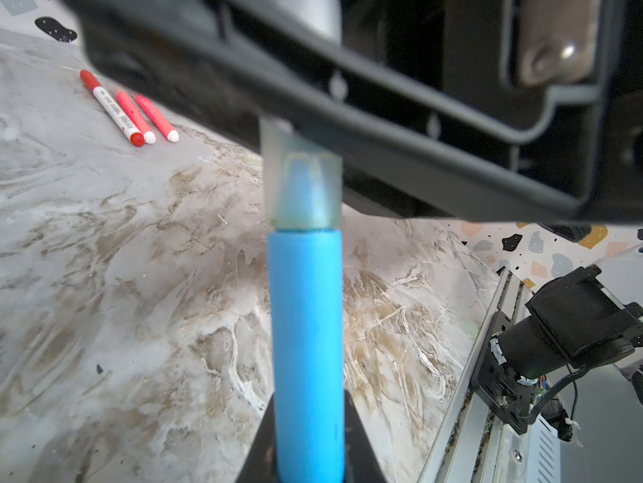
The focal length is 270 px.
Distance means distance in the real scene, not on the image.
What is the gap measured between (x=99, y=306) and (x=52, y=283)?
0.036m

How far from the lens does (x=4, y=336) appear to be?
16.4 cm

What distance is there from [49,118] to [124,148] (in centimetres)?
7.5

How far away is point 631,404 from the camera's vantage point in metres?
0.476

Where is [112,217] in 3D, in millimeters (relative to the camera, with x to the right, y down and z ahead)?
(-199, -20, 256)

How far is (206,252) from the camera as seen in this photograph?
0.914ft

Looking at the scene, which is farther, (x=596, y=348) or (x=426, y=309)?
(x=426, y=309)

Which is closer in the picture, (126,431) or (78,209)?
(126,431)

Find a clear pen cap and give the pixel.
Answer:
(305, 188)

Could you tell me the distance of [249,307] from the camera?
25.8 cm

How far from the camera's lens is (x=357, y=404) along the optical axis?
0.242m

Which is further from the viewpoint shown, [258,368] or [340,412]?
[258,368]

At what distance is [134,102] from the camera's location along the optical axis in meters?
0.400

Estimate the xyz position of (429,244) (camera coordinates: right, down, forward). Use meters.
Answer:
(0.211, 0.007, 0.537)

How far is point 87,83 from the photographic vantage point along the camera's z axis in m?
0.365

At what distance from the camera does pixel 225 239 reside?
30.2cm

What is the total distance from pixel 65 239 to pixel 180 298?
0.102 meters

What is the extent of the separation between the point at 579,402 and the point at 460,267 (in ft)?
0.812

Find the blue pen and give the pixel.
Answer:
[307,335]
